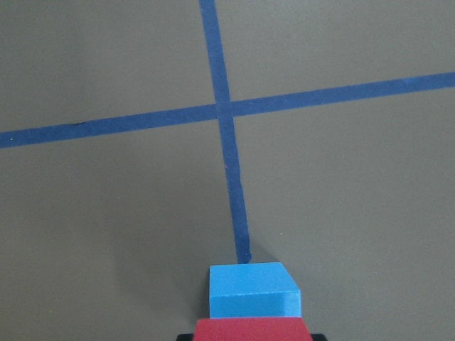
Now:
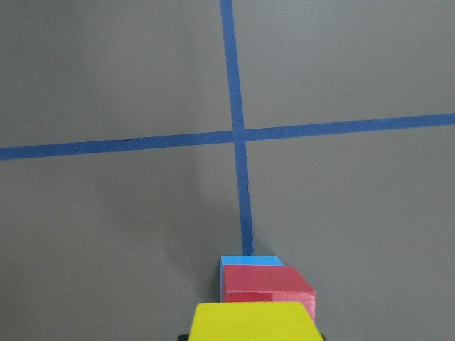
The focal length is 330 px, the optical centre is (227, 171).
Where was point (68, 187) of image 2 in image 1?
[6, 189]
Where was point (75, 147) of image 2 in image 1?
[11, 137]
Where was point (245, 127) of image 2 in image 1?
[232, 98]
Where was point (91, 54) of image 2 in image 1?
[24, 14]
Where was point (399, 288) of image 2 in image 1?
[437, 293]
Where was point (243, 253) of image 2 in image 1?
[238, 260]
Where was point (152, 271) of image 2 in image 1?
[123, 290]
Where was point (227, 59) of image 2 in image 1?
[202, 10]
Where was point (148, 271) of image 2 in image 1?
[118, 290]
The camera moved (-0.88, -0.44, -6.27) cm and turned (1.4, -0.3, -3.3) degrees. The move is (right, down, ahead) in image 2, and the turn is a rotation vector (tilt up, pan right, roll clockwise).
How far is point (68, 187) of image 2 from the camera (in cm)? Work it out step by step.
Same point in image 1: (6, 189)
Lens distortion: small
Corrected for the turn = (6, 189) rotated by (-1.4, 0.3, 3.3) degrees = (7, 184)
Shift in x = 7 - 68 = -61 px
Pixels from centre = 7 - 227 = -220 px
Depth = (focal length * move right - pixels from centre * move ahead) / shift = (330 * (-0.88) - (-220) * (-6.27)) / (-61) = (-290.4 - 1379.4) / (-61) = -1669.8 / (-61) = 27.4 cm
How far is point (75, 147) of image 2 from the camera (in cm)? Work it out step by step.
Same point in image 1: (11, 137)
Lens distortion: small
Corrected for the turn = (11, 137) rotated by (-1.4, 0.3, 3.3) degrees = (16, 133)
Shift in x = 16 - 75 = -59 px
Pixels from centre = 16 - 227 = -211 px
Depth = (focal length * move right - pixels from centre * move ahead) / shift = (330 * (-0.88) - (-211) * (-6.27)) / (-59) = (-290.4 - 1322.97) / (-59) = -1613.37 / (-59) = 27.3 cm
